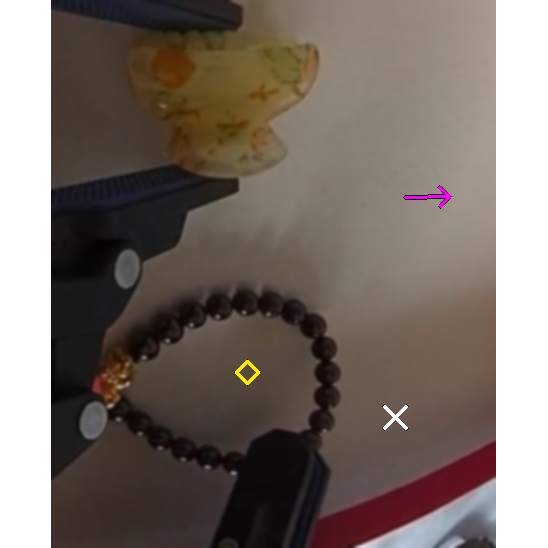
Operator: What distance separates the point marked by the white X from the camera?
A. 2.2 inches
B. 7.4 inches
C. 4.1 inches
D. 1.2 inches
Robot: B.
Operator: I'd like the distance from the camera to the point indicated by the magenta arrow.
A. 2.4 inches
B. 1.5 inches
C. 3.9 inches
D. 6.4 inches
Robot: D.
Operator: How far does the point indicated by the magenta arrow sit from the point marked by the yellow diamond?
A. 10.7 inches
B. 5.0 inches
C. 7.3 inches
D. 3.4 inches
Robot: D.
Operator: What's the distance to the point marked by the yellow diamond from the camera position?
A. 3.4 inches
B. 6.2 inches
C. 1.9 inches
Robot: B.
